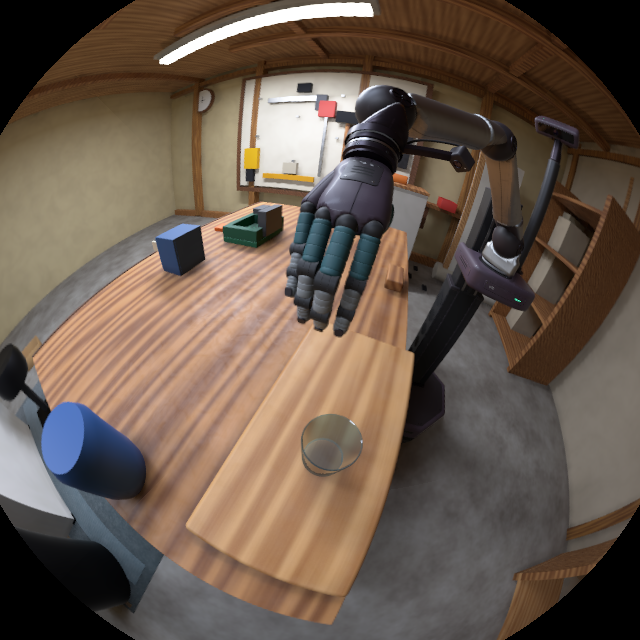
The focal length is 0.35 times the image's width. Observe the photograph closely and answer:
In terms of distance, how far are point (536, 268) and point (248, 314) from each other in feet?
9.807

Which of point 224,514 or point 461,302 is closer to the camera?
point 224,514

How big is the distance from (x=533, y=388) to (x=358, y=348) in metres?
2.474

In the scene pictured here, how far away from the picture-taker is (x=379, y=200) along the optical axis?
6.11 inches

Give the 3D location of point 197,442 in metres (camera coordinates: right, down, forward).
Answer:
(-0.214, 0.214, 0.307)

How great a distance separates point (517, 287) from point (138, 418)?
3.408 feet

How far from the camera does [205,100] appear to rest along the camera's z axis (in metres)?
2.145

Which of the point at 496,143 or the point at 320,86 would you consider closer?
the point at 496,143

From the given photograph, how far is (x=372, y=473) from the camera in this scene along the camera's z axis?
0.944 ft

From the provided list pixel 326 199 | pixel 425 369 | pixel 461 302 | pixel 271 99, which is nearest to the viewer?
pixel 326 199

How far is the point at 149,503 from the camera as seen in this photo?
19.8 cm

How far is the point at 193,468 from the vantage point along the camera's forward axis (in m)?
0.271

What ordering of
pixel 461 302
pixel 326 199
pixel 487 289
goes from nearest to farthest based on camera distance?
pixel 326 199 → pixel 487 289 → pixel 461 302

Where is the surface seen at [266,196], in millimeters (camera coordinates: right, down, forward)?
(-910, -2102, 3315)

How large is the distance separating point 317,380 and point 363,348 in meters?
0.135

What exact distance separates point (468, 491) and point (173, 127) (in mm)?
6726

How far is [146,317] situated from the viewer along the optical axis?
501mm

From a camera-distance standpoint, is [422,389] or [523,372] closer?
[422,389]

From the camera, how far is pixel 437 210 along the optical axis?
260.2cm

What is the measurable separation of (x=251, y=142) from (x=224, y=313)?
11.501 feet

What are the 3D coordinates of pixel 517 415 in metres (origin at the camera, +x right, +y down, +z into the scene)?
(1.734, 0.839, 1.277)

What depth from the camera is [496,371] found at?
164.3 centimetres

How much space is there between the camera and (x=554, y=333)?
119.6 cm
